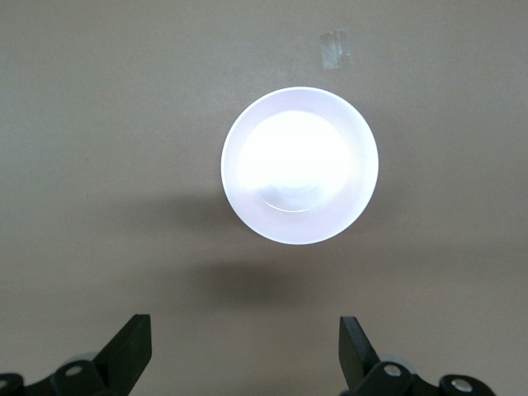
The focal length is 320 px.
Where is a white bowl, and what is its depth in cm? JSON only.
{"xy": [299, 154], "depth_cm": 28.2}
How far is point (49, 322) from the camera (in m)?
0.303
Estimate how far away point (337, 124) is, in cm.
26.5
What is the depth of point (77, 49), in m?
0.264
